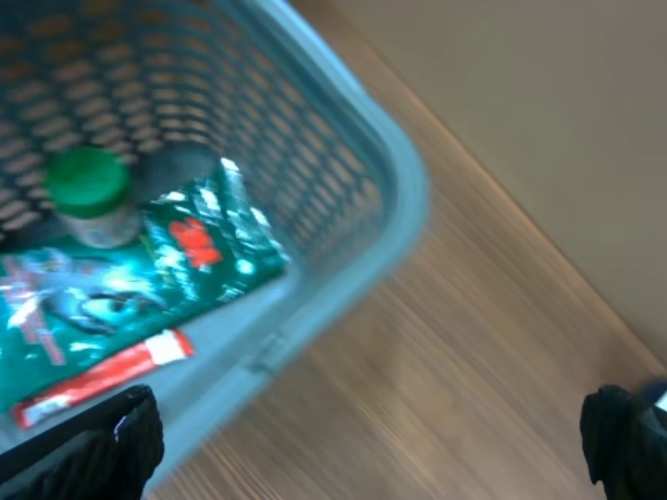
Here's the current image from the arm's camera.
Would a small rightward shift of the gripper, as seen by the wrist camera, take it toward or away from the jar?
Away from.
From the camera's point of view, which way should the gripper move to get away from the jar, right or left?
Right.
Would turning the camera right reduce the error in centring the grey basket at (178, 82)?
No.
